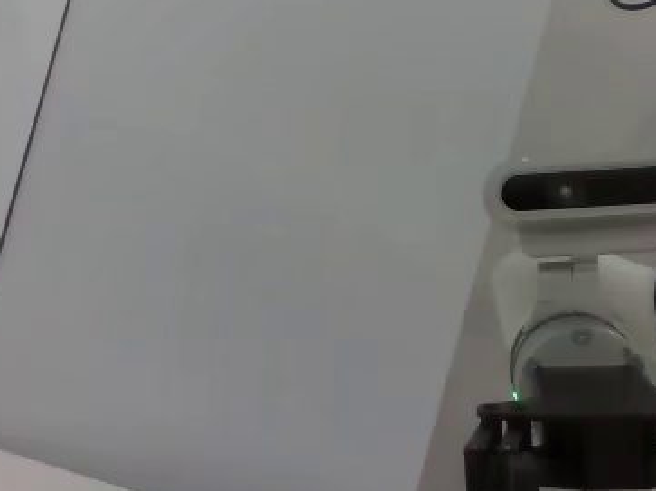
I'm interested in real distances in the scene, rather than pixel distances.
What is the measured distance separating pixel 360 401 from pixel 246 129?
0.251 metres

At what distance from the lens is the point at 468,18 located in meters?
0.909

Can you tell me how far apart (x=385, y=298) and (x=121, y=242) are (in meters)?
0.227

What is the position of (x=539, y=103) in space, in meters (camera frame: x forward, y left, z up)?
(1.913, -0.371, 0.250)

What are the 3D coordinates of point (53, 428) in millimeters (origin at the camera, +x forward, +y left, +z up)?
(953, 232, -155)

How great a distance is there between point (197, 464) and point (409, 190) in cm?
29.5

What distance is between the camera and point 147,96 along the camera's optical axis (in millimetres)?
911

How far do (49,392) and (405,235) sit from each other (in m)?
0.329

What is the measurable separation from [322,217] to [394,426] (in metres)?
0.189

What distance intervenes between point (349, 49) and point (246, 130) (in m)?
0.109

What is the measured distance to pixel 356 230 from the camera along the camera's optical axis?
92.7cm

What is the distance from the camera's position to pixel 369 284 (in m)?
0.933

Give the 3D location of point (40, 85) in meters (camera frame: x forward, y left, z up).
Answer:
(0.901, 0.233, 0.130)

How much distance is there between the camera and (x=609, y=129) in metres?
1.905

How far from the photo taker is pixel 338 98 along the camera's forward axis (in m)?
0.912

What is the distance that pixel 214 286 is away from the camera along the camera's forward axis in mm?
937

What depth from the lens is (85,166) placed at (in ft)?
3.005

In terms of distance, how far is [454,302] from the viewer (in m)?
0.933
